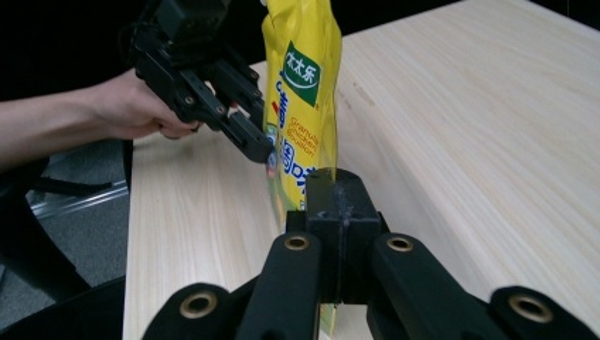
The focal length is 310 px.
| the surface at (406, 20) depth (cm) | 47.7 |
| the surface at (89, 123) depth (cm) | 29.9 |
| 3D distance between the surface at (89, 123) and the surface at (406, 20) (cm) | 45.3 |
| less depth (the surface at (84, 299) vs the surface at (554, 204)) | surface at (554, 204) |
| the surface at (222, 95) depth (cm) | 27.5 |
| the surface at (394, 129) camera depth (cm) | 33.3 |
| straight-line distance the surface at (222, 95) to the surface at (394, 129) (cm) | 18.2 |
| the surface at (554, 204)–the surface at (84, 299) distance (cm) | 51.4 |
